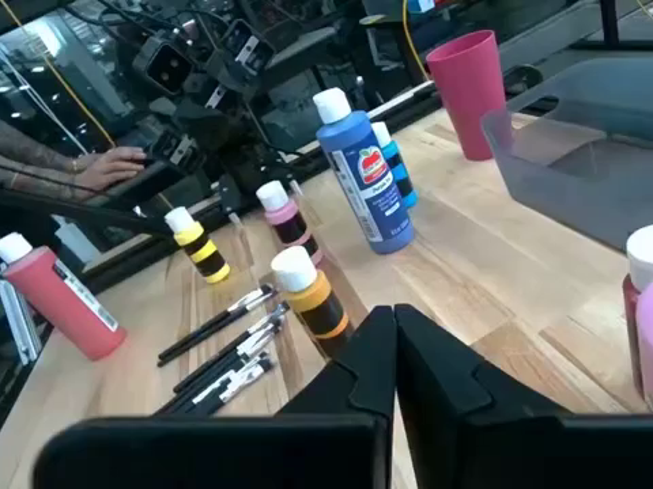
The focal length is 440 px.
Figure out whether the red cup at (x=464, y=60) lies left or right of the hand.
right
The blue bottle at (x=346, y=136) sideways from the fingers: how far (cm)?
2.2 centimeters left
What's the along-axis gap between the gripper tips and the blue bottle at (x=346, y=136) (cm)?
approx. 29.8 centimeters
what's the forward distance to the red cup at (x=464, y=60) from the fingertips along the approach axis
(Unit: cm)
approx. 40.4 centimeters
